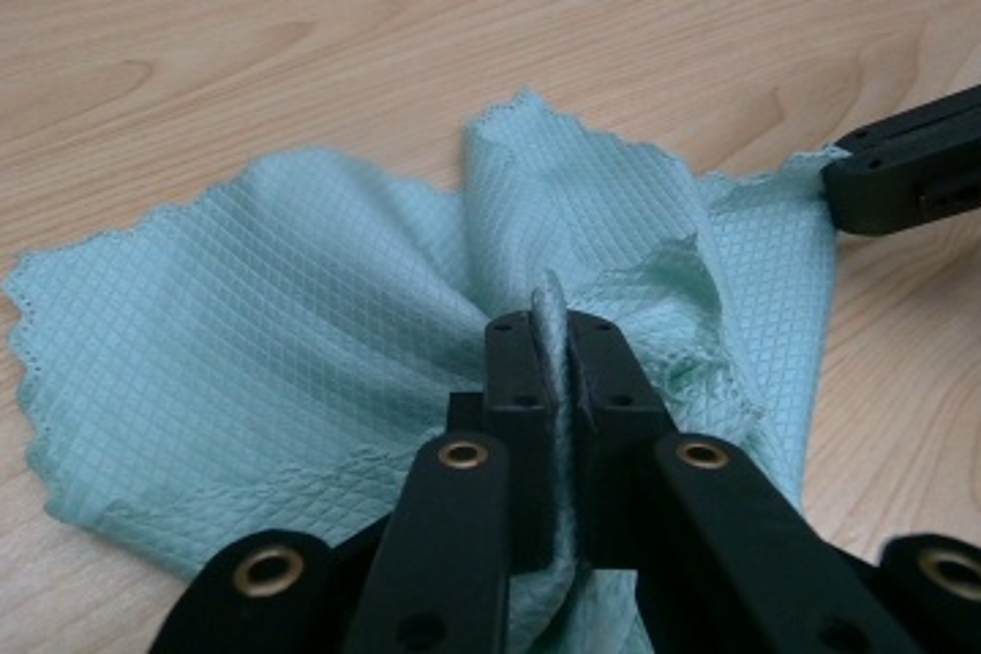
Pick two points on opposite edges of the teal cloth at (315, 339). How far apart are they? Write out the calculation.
True size ≈ 18.4 cm
Endpoints: (26, 376), (832, 275)
Size in the image = sqrt((832 - 26)^2 + (376 - 275)^2) = 812 px
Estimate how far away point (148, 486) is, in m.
0.095
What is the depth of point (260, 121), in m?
0.167
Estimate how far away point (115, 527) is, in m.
0.098
